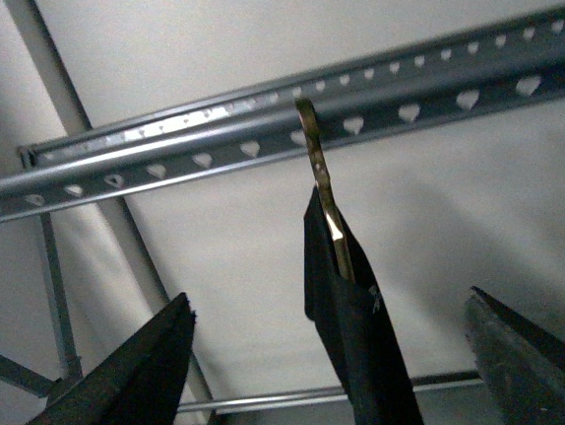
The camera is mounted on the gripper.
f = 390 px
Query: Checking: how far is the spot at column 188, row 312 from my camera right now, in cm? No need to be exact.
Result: Around 10 cm.
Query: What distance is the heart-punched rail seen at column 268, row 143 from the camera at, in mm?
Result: Around 358 mm.
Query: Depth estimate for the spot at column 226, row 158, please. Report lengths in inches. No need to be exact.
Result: Around 15 in.
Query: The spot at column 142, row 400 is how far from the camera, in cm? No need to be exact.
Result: Around 7 cm.
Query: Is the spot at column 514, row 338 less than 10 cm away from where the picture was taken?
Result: Yes.
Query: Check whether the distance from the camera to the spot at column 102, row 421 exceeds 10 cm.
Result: No.
